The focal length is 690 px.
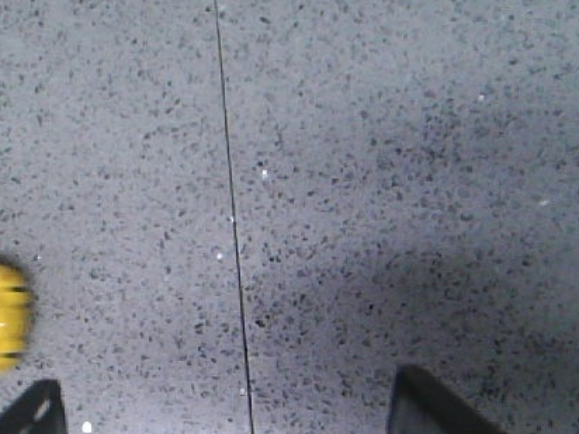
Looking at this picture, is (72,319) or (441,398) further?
(72,319)

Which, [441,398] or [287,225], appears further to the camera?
[287,225]

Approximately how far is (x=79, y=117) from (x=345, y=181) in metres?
0.110

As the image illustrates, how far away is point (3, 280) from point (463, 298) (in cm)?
17.1

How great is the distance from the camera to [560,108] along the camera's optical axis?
0.264 meters

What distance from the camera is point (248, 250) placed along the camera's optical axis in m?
0.262

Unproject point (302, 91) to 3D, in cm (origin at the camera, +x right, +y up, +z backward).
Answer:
(0.5, 4.9, -27.2)

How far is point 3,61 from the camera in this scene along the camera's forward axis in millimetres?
283

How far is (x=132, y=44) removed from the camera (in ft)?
0.921

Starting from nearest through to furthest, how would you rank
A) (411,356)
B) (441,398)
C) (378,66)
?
(441,398)
(411,356)
(378,66)

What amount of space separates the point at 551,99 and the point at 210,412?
0.169 metres

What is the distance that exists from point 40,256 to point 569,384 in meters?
0.200

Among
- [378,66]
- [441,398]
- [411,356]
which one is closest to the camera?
[441,398]

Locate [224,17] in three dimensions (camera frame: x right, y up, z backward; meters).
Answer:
(-0.026, 0.080, -0.280)

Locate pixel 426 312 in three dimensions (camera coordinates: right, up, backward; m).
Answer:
(0.049, -0.034, -0.254)

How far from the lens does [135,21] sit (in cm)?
28.2

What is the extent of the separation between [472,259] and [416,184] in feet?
0.110

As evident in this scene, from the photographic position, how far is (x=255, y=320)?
0.258 metres

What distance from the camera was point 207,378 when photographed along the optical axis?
0.835ft

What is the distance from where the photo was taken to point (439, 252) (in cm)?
25.8

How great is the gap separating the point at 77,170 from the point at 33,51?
56 mm

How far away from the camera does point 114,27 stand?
28.2 cm
